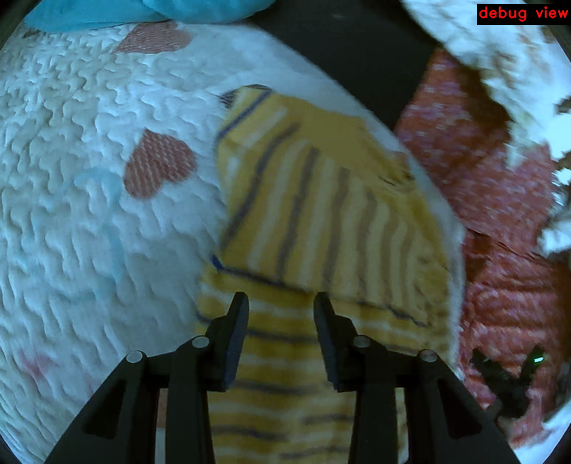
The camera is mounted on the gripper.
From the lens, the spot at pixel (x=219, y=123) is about 18.7 centimetres away.
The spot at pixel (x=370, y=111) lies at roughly 38.3 centimetres from the camera.
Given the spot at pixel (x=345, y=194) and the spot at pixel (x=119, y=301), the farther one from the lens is the spot at pixel (x=345, y=194).
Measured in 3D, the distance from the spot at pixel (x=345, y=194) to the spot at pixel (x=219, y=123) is 14.0 centimetres.
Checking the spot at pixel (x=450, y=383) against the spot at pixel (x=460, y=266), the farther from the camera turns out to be the spot at pixel (x=460, y=266).
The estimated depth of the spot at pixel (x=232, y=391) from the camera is 12.5 centimetres.
